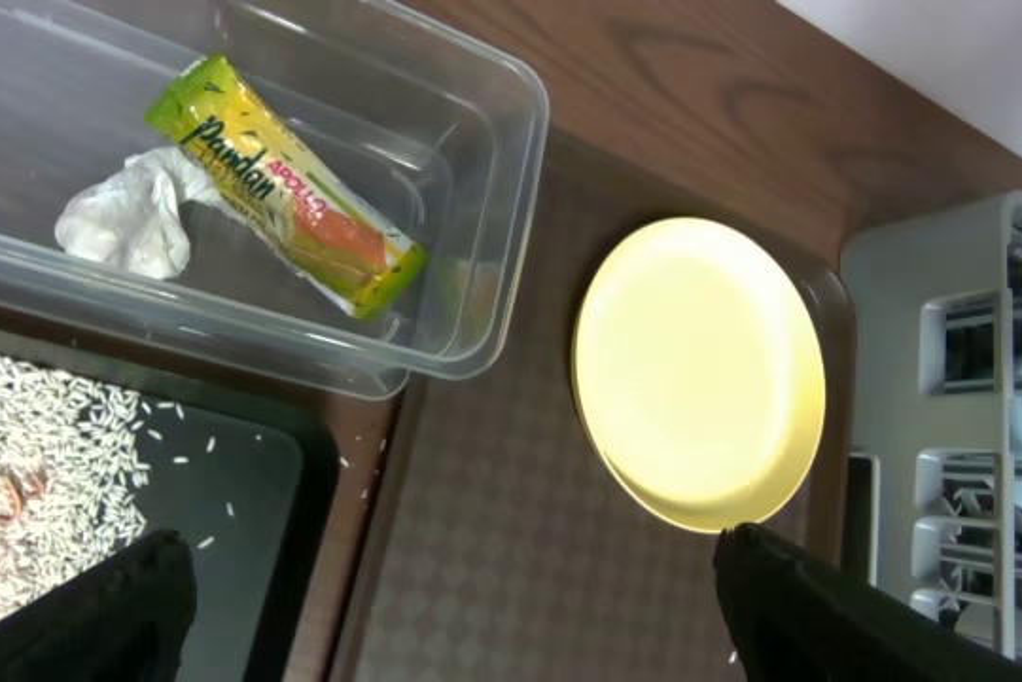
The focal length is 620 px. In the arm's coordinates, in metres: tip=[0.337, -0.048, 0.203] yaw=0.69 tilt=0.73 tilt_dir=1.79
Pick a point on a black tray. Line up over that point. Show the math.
Black tray: pixel (267, 472)
Spot straight below the gripper: (278, 488)
Gap right in the image: about -0.005 m
Gap up in the image: about 0.007 m
Image right, in the arm's axes = (cos(yaw), sin(yaw)) = (cos(0.69), sin(0.69)) = (0.771, 0.637)
Image up, in the arm's axes = (-sin(yaw), cos(yaw)) = (-0.637, 0.771)
Move = gap right * image right + gap up * image up = -0.005 * (0.771, 0.637) + 0.007 * (-0.637, 0.771) = (-0.008, 0.002) m
Goal = tip + move = (0.337, -0.048) + (-0.008, 0.002) = (0.329, -0.046) m
Length of the move = sqrt((-0.008)^2 + 0.002^2) = 0.008 m
Lined up before the move (within 0.02 m)? 0.008 < 0.02, so yes
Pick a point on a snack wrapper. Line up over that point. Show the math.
Snack wrapper: pixel (326, 233)
Spot straight below the gripper: (278, 488)
Gap right in the image: about 0.013 m
Gap up in the image: about 0.120 m
Image right, in the arm's axes = (cos(yaw), sin(yaw)) = (cos(0.69), sin(0.69)) = (0.771, 0.637)
Image up, in the arm's axes = (-sin(yaw), cos(yaw)) = (-0.637, 0.771)
Move = gap right * image right + gap up * image up = 0.013 * (0.771, 0.637) + 0.120 * (-0.637, 0.771) = (-0.066, 0.101) m
Goal = tip + move = (0.337, -0.048) + (-0.066, 0.101) = (0.271, 0.053) m
Length of the move = sqrt((-0.066)^2 + 0.101^2) = 0.121 m
Lined up before the move (within 0.02 m)? 0.121 >= 0.02, so no
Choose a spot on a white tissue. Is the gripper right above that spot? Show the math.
White tissue: pixel (120, 230)
Spot straight below the gripper: (278, 488)
Gap right in the image: about -0.073 m
Gap up in the image: about 0.103 m
Image right, in the arm's axes = (cos(yaw), sin(yaw)) = (cos(0.69), sin(0.69)) = (0.771, 0.637)
Image up, in the arm's axes = (-sin(yaw), cos(yaw)) = (-0.637, 0.771)
Move = gap right * image right + gap up * image up = -0.073 * (0.771, 0.637) + 0.103 * (-0.637, 0.771) = (-0.122, 0.033) m
Goal = tip + move = (0.337, -0.048) + (-0.122, 0.033) = (0.215, -0.015) m
Length of the move = sqrt((-0.122)^2 + 0.033^2) = 0.126 m
Lined up (within 0.02 m)? 0.126 >= 0.02, so no
